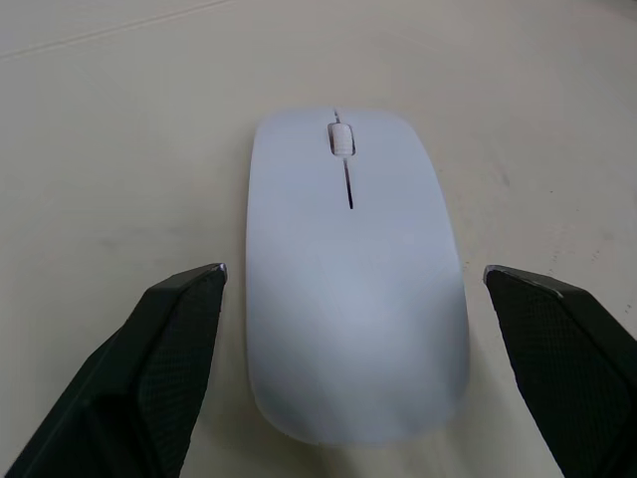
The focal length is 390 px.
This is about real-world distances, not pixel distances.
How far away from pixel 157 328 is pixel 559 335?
0.231 ft

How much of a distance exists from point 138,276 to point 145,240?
0.041ft

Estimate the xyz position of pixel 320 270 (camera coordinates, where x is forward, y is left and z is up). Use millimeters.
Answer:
(97, 0, -8)

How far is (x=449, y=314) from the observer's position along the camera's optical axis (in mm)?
96

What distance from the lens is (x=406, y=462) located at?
3.48 inches

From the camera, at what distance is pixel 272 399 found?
3.32 inches

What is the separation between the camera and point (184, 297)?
73 mm

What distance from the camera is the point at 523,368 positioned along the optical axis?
81 millimetres

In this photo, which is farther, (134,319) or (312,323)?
(312,323)

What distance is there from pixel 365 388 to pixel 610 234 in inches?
4.12

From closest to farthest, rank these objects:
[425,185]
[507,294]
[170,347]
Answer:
[170,347]
[507,294]
[425,185]

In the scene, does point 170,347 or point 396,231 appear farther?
point 396,231

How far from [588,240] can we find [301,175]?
98 mm

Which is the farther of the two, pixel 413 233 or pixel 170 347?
pixel 413 233

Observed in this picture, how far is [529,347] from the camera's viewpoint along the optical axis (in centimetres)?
7.9

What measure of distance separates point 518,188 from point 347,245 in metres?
0.078

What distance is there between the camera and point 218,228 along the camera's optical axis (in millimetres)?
123

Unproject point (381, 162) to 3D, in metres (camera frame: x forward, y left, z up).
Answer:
(0.121, -0.019, 0.023)

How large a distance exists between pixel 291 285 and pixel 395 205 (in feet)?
0.126

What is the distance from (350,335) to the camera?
0.090 m

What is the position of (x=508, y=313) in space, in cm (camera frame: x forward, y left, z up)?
(8.7, -4.2, -1.7)

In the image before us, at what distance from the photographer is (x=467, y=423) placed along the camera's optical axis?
92 millimetres

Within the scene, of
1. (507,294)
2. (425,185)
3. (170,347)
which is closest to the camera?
(170,347)
